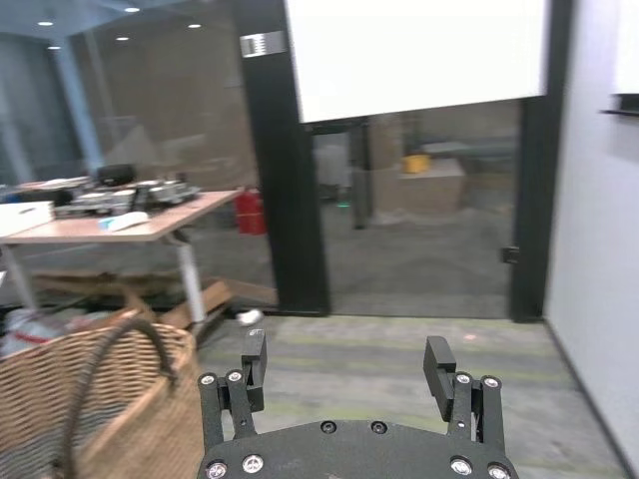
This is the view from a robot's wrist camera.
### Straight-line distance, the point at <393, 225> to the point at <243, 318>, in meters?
~0.951 m

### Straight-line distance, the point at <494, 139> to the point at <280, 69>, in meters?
~0.957 m

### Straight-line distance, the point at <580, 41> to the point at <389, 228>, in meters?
~1.021 m

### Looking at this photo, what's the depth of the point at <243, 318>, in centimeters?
~214.3 cm

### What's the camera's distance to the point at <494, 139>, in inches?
~63.7 in

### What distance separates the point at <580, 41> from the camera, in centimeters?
~135.9 cm

